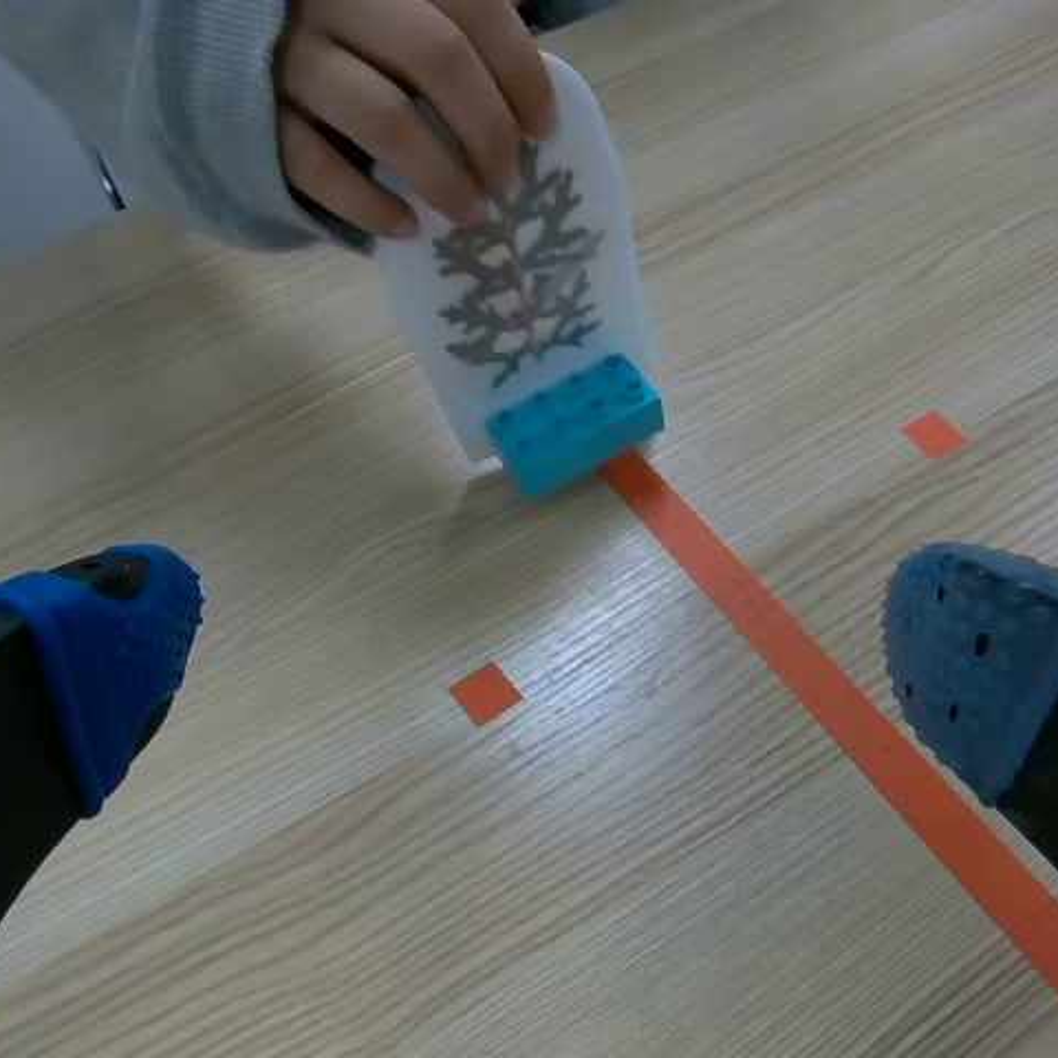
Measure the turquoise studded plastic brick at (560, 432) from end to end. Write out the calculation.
Real span ≈ 6.5 cm
Endpoints: (504, 462), (649, 386)
Span in the image = √((649 − 504)² + (462 − 386)²) = 164 px
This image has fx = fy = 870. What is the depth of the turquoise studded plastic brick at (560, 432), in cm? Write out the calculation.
Distance from the camera = focal length × real span ÷ span in the image = 870 × 6.5 ÷ 164 = 34.5 cm
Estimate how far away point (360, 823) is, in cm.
29.9
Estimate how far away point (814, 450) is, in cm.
36.3
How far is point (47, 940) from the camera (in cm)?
29.0
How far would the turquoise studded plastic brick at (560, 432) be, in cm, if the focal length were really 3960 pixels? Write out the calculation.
Distance from the camera = focal length × real span ÷ span in the image = 3960 × 6.5 ÷ 164 = 157.0 cm
